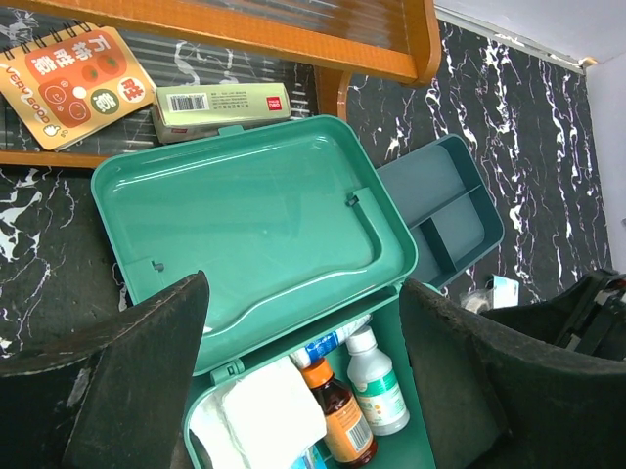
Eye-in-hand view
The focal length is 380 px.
Can you see whether the point at (277, 406) or the point at (550, 418) is farther from the camera? -> The point at (277, 406).
Determine the distance from the point at (499, 422) to the point at (481, 59). -> 640 millimeters.
What is the distance between the camera and the point at (20, 155)? -> 281 millimeters.
How far does the camera sit from the point at (612, 149)? -> 702 millimeters.
the depth at the point at (499, 422)? -> 71 millimeters.
Find the real distance, not the image one, between the point at (20, 155) and the point at (98, 444). -> 288 millimeters.
camera distance: the point at (481, 59) less than the point at (98, 444)? -> No.
How far is it from the point at (550, 418) over to the point at (277, 406)? -> 273 millimeters.
